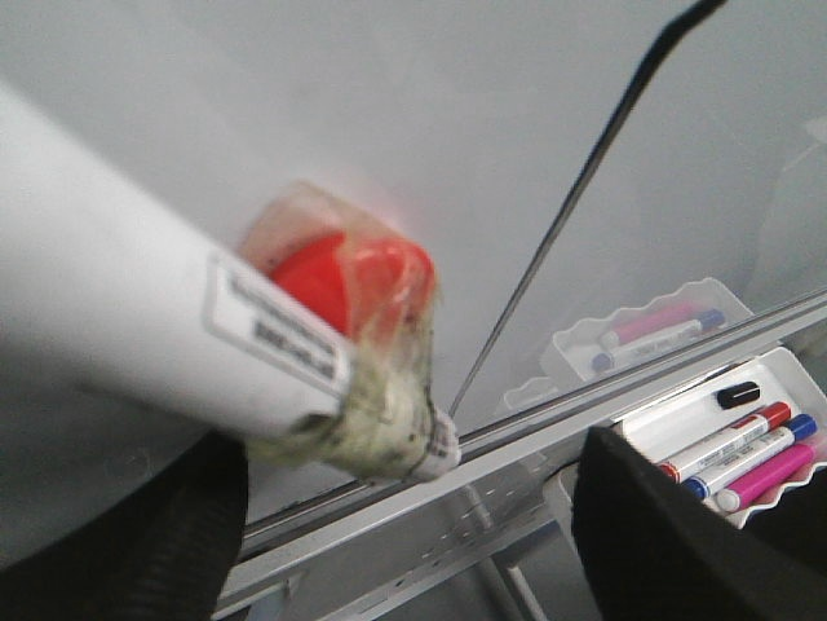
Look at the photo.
Measured at the fingertips, my distance to the marker at (711, 449) is 39.9 centimetres.
